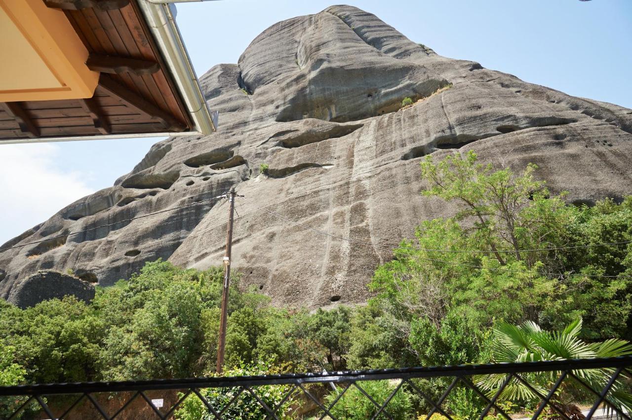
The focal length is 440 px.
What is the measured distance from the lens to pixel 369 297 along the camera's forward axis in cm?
2103

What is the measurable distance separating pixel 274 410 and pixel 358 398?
30.6 ft

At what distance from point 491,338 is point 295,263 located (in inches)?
535

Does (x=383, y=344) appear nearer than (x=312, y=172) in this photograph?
Yes

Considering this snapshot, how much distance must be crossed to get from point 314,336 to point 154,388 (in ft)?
53.4

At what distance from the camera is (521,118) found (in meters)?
27.1

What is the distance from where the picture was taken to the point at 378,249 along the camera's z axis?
903 inches

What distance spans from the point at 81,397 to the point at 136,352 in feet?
57.6

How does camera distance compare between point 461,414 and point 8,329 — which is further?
point 8,329

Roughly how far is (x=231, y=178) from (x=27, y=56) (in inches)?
1316

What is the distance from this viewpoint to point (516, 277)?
14281mm

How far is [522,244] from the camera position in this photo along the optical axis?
16344 mm

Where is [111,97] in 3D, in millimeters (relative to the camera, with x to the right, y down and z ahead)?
(-1963, -1082, 4246)

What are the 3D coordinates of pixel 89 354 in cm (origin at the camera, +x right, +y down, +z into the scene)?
(-961, 612, 1875)

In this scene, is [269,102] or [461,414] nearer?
[461,414]

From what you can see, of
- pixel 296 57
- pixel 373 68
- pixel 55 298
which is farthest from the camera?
pixel 296 57

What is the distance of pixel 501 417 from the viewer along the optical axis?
8.87 m

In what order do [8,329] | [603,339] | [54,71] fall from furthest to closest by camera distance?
[8,329], [603,339], [54,71]

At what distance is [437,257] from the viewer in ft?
57.6

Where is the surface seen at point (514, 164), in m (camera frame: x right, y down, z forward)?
(10.58, -2.44, 23.64)

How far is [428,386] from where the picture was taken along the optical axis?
1291 centimetres

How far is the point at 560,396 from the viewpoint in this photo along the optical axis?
9391mm

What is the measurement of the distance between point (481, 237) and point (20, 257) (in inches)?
1514
